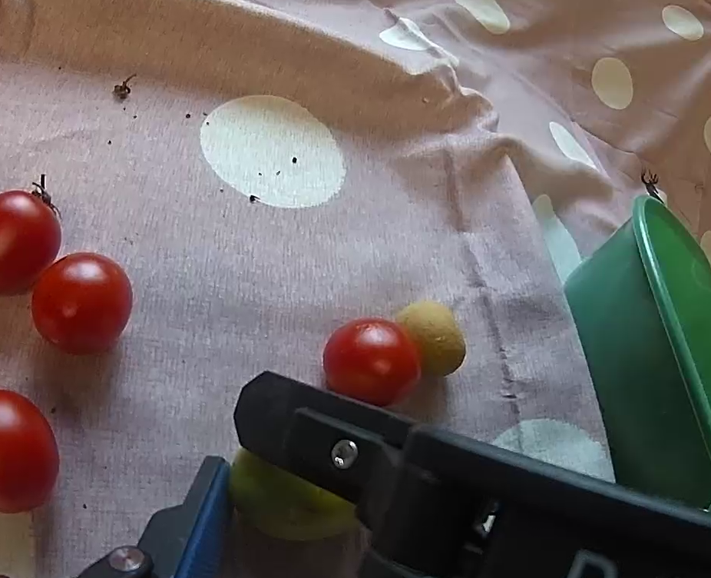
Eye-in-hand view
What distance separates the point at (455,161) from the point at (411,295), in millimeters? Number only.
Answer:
81
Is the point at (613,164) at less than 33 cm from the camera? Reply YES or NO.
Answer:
NO
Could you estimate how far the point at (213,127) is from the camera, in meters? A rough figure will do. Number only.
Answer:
0.19
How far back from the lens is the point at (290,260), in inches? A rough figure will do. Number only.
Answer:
7
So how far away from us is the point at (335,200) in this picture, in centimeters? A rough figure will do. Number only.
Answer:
20
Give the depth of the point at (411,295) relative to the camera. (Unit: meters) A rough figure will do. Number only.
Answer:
0.19
